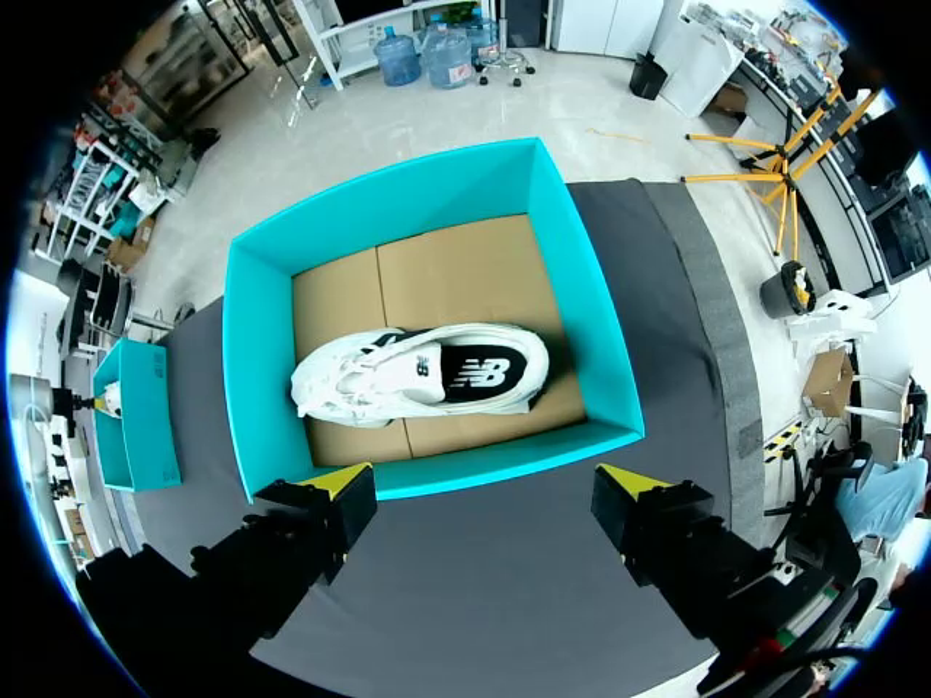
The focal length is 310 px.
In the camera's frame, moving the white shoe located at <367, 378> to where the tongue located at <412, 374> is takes 47 mm right, 5 mm up and 8 mm back.
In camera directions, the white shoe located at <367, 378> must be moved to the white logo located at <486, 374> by 112 mm right, 3 mm up and 35 mm forward.
